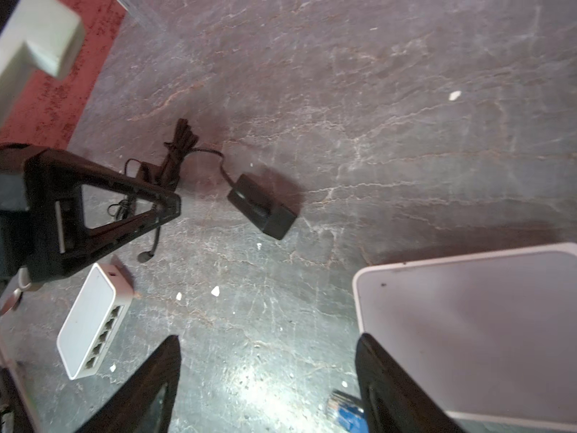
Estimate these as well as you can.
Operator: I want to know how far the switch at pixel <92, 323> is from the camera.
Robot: 0.255 meters from the camera.
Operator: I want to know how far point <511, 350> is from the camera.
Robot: 0.124 meters from the camera.
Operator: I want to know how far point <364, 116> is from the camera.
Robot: 0.208 meters from the camera.
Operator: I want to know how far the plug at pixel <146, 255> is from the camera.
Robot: 0.260 meters from the camera.
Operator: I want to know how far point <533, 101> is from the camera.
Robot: 0.164 meters from the camera.
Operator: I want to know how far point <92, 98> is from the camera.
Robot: 0.476 meters from the camera.
